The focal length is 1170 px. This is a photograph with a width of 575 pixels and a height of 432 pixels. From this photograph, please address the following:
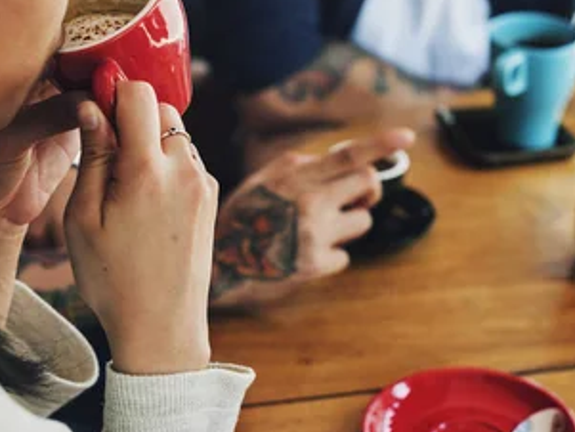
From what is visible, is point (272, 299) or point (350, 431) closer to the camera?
point (350, 431)

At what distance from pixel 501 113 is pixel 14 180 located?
2.14 feet

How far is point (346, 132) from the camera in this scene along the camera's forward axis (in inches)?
62.3

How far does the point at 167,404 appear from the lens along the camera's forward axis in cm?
97

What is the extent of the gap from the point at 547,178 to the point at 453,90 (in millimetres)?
502

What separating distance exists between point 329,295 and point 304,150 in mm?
339

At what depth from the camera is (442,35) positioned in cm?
228

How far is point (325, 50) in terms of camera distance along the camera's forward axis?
2.13 metres

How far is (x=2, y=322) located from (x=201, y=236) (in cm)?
26

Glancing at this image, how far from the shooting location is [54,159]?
4.03 ft

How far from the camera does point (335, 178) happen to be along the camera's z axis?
135 centimetres

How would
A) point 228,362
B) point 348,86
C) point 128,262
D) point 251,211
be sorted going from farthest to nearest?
point 348,86 → point 251,211 → point 228,362 → point 128,262

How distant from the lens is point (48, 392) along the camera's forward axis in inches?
42.3

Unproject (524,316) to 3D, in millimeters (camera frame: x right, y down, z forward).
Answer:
(244, 103, 1200)

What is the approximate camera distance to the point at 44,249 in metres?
1.59

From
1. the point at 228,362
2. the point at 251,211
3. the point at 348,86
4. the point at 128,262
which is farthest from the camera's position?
the point at 348,86

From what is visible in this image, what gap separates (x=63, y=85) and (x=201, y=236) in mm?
173

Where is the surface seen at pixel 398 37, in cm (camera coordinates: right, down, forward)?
(21, -35, 227)

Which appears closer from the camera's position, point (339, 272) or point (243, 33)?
point (339, 272)

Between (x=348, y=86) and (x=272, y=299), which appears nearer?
(x=272, y=299)

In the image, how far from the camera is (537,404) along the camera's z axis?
1065 millimetres

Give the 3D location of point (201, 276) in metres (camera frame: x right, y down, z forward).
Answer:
(-0.07, 0.05, 0.99)

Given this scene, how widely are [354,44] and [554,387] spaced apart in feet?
3.86
